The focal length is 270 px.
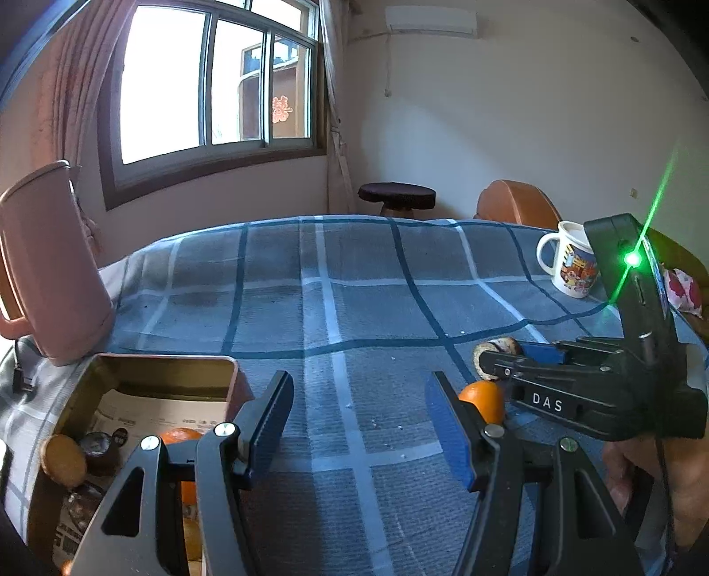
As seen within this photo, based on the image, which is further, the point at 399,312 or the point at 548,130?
the point at 548,130

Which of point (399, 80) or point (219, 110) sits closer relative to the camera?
point (219, 110)

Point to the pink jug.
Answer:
[53,266]

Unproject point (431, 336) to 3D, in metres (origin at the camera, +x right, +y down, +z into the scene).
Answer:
(0.072, 0.030, 0.255)

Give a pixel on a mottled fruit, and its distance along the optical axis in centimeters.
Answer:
(501, 346), 19.6 centimeters

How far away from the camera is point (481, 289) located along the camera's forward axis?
33.3cm

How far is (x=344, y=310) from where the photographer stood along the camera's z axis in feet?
0.901

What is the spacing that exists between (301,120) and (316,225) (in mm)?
2110

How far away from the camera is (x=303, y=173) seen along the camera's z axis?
188.6cm

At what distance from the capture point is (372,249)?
35.0 centimetres

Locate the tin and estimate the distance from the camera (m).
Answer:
[169, 361], 0.158 m

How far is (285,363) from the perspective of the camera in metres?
0.222

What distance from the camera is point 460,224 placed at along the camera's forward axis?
1.271 ft

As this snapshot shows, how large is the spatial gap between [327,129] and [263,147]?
2.500 feet

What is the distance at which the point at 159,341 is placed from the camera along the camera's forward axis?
22.6cm

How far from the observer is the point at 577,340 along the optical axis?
0.169 metres

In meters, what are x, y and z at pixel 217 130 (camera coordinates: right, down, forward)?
(-0.774, -0.973, 1.137)

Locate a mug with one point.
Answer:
[570,266]

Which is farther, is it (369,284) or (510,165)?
(510,165)

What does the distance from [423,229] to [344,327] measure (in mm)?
208

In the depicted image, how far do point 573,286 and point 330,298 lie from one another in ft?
1.190
